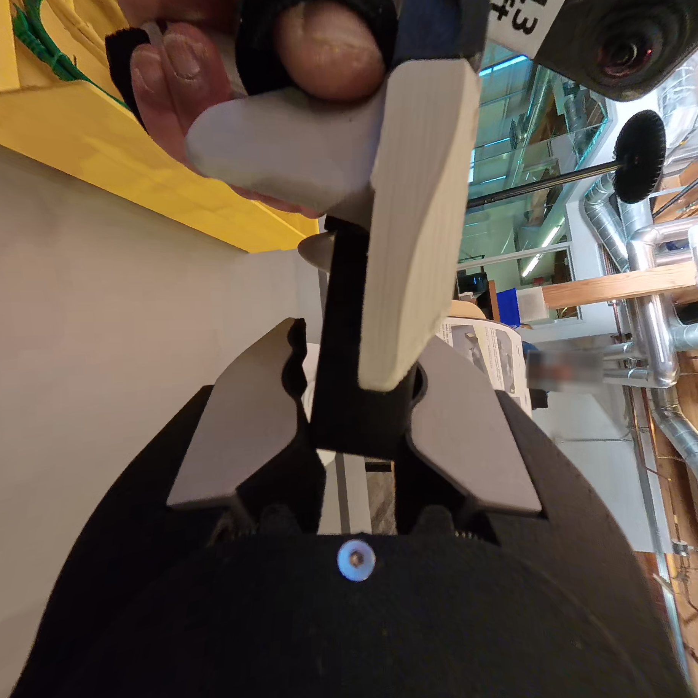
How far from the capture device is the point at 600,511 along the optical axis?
0.060 m

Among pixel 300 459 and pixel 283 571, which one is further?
pixel 300 459

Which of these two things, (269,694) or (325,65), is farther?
(325,65)

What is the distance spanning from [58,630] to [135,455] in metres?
0.252

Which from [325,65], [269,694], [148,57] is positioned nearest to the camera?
[269,694]

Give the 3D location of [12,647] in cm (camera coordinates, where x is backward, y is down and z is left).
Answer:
(-17.7, 16.9, 19.1)

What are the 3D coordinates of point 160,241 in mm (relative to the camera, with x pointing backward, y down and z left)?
(-305, -105, 185)

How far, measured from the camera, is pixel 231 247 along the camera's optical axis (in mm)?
404

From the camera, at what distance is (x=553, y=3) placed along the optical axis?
0.104m

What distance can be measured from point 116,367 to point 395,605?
284 millimetres

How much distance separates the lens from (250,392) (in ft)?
0.289

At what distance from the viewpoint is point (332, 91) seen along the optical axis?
0.203ft

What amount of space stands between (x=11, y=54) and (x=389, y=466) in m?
2.282

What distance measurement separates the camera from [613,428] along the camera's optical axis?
12.734 feet

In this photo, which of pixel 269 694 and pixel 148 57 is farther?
pixel 148 57

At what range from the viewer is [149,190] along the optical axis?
257 mm

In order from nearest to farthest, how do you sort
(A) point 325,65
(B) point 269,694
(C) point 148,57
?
1. (B) point 269,694
2. (A) point 325,65
3. (C) point 148,57

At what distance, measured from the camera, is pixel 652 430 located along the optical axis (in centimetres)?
322.0

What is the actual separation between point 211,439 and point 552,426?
504.0 centimetres

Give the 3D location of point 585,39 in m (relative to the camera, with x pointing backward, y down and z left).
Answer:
(-0.108, -0.110, -0.085)

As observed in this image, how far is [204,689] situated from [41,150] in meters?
0.302

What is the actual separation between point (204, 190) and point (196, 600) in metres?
0.290

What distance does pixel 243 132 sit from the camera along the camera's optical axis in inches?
2.51
